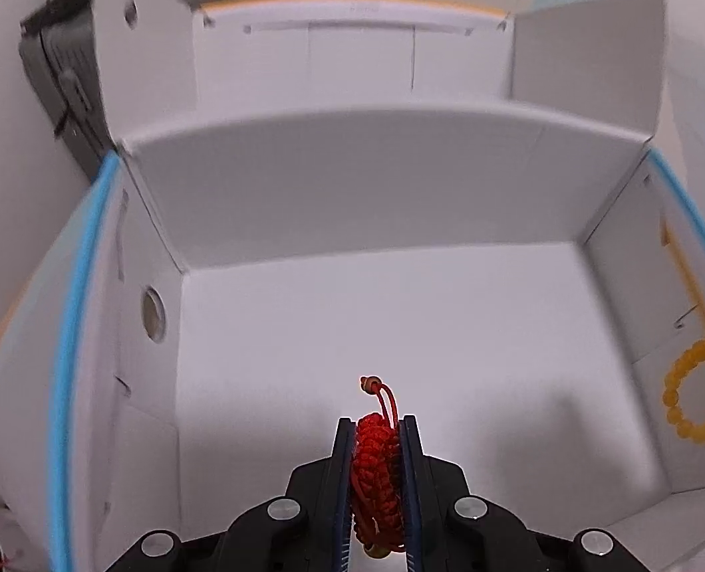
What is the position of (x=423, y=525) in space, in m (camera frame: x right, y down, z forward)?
(0.013, 0.045, 0.067)

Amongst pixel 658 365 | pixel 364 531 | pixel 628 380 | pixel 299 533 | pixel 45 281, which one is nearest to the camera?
pixel 299 533

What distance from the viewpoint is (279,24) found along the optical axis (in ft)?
1.163

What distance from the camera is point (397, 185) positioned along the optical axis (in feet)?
0.815

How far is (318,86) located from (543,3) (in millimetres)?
605

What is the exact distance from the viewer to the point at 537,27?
337 mm

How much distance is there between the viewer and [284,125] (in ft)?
0.660

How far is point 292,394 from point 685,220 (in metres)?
0.277

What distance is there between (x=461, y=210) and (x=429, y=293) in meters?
0.062

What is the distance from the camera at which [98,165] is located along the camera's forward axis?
1.837 feet

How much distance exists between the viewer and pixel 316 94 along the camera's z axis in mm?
398

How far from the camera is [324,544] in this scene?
0.214ft

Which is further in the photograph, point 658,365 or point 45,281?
point 45,281

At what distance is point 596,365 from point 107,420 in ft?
0.997

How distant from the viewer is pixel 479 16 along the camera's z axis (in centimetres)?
37.1

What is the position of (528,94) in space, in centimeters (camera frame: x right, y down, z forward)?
(18.5, -21.4, 38.0)

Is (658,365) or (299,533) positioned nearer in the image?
(299,533)

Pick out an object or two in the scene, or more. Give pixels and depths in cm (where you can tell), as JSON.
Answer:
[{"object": "open white cardboard box", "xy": [392, 212], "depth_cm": 26.8}, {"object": "red woven bracelet", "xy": [376, 472]}]
